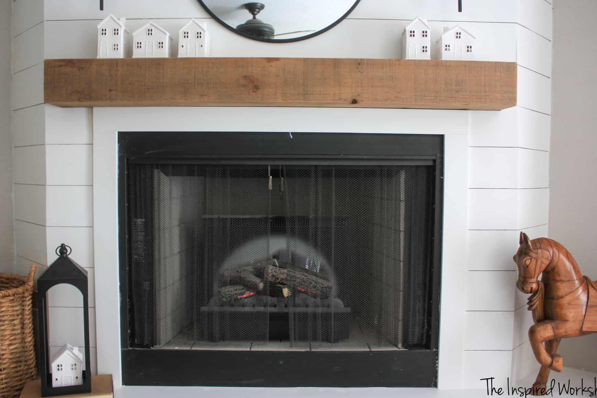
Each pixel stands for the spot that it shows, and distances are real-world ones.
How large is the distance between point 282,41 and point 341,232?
689 mm

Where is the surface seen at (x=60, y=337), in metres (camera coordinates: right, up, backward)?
(-0.83, -0.49, -1.50)

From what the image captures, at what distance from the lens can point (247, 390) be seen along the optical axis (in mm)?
1501

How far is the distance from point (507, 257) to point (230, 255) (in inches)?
38.1

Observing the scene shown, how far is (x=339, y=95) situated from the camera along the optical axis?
4.53 ft

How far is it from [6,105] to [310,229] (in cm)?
129

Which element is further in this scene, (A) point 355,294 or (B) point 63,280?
(A) point 355,294

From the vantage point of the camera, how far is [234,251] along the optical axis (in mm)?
1556

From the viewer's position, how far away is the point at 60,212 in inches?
58.2

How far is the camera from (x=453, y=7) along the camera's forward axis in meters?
1.49

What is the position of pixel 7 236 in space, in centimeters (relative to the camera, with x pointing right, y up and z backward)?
(-116, -15, -170)

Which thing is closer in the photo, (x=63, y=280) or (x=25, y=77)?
(x=63, y=280)

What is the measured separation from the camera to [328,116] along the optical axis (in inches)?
57.8

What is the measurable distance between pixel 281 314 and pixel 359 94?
83 centimetres

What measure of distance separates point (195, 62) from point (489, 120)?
1008mm

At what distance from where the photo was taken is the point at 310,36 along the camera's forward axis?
57.7 inches

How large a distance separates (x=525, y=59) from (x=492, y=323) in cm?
94

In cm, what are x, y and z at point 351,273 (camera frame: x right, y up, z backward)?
(19, -27, -157)

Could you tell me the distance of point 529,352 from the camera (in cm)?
164

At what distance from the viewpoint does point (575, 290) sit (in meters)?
1.41
